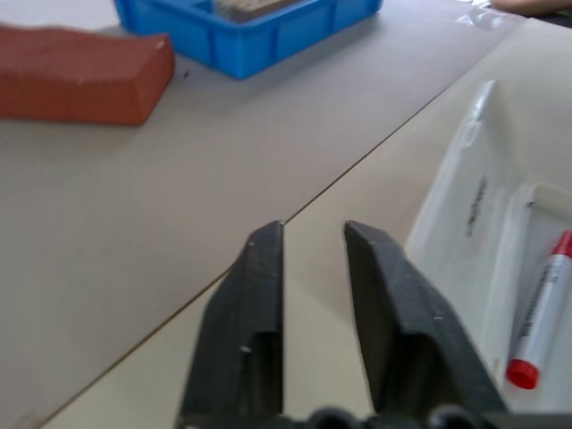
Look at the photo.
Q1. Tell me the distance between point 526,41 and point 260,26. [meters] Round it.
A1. Looks like 0.43 m.

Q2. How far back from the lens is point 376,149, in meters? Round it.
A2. About 0.32 m from the camera.

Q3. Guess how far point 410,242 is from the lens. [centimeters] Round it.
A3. 15 cm, roughly.

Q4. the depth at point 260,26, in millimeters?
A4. That's 357 mm.

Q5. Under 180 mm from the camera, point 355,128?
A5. no

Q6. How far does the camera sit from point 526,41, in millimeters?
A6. Looks like 530 mm.

